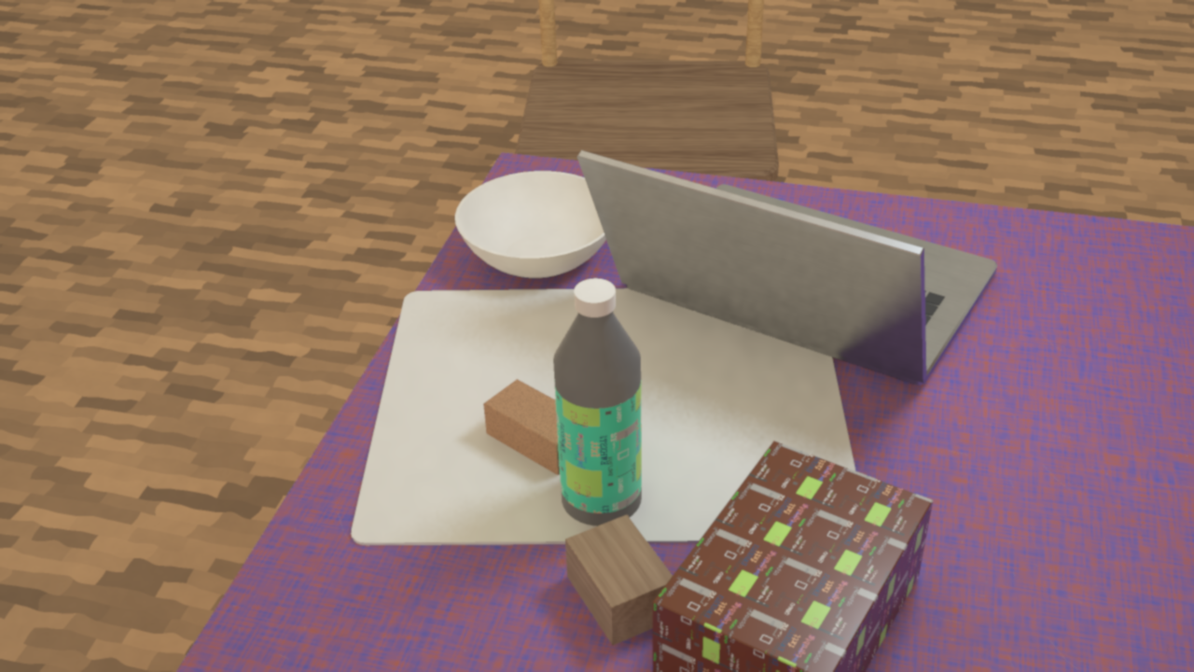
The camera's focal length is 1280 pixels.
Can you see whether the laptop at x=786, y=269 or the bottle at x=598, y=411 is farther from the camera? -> The laptop
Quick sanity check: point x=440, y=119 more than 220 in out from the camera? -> Nope
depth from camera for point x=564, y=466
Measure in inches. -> 39.9 in
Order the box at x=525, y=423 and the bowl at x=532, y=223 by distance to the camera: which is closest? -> The box
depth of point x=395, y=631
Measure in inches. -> 37.7 in
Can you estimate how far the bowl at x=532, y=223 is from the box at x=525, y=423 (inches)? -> 14.1 in
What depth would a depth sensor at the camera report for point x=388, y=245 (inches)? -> 109.1 in
